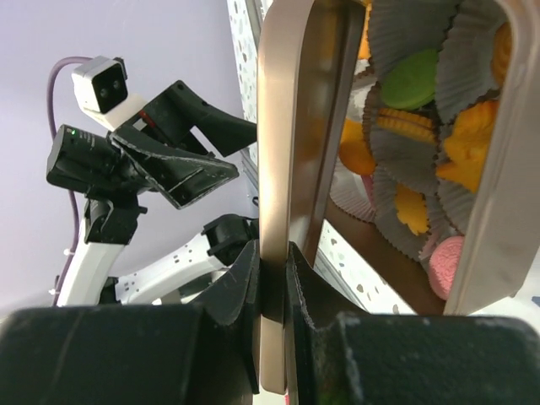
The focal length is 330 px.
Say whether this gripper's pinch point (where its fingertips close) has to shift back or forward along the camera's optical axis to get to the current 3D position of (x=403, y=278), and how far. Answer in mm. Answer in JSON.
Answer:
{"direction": "forward", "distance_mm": 98}

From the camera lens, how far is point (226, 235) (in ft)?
1.924

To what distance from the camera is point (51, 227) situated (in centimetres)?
77.2

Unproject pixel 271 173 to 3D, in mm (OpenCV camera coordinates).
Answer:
(-2, -10, 97)

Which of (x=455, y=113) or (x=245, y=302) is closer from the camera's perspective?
(x=245, y=302)

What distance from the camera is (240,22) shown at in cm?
57.8

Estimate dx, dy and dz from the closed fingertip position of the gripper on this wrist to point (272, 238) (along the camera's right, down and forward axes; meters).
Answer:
(0.000, -0.008, -0.041)

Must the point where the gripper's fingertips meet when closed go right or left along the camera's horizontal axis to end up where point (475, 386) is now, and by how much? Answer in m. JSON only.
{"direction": "right", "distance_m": 0.019}

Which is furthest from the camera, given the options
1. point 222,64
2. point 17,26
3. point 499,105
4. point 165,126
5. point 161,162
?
point 222,64

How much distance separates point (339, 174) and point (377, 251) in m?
0.099

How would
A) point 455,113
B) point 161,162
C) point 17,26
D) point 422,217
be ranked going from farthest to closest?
point 17,26, point 161,162, point 422,217, point 455,113

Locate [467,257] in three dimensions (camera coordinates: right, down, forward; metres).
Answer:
(0.100, 0.026, 0.172)

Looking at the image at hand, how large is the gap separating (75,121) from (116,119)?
1.419ft

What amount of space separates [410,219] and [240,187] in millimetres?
684

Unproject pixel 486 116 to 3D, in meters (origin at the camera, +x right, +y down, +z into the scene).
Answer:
(0.100, -0.043, 0.157)

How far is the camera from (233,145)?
0.381m

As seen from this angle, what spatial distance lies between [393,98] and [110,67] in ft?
0.857

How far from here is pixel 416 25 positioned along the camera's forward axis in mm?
211

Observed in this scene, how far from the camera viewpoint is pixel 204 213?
91.3 cm

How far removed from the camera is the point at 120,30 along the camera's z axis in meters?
0.625

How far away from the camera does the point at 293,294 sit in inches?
3.34

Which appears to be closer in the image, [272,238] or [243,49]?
[272,238]

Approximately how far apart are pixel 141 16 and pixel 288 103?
0.689m

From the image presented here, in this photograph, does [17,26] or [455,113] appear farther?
[17,26]

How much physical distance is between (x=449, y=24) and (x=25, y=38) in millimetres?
698

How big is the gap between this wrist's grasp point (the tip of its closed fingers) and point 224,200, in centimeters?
77.8

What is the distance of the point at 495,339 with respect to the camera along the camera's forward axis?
3.2 cm
